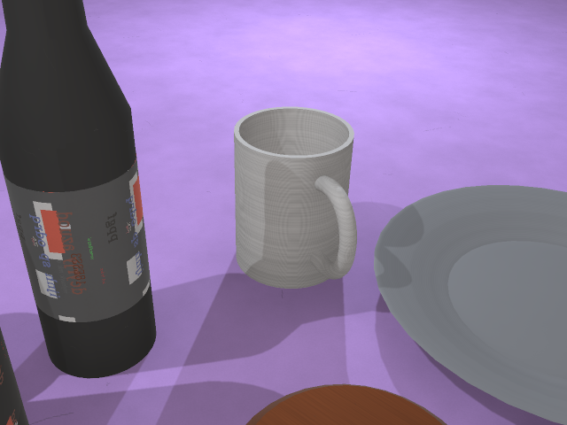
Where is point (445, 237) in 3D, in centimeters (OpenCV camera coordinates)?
(11.3, 1.8, 42.9)

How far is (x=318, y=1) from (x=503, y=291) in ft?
2.48

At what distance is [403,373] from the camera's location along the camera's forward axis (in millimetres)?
335

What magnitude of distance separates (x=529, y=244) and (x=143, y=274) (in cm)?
27.3

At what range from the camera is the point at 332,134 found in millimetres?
398

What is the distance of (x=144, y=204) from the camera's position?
0.47 metres

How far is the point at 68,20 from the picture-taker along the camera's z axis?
0.803 feet

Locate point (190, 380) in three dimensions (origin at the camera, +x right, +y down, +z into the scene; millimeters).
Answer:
(-50, 89, 327)

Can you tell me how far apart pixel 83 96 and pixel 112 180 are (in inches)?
1.57

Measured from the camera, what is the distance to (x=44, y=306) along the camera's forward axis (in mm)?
306

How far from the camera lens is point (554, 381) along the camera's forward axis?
0.33 meters

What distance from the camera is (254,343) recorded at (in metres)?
0.35

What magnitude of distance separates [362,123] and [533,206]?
0.21 m

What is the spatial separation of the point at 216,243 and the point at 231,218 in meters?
0.03

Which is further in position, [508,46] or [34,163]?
[508,46]

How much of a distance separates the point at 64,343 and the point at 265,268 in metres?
0.13

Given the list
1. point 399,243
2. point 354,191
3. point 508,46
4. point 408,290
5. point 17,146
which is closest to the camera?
point 17,146

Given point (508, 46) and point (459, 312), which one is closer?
point (459, 312)

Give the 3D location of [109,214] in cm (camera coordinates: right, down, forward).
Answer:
(-8.0, 0.1, 28.0)

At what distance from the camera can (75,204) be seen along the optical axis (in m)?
0.27

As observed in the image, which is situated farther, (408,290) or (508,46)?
(508,46)

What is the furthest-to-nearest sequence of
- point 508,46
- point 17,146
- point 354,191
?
point 508,46
point 354,191
point 17,146

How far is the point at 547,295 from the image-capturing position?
388mm
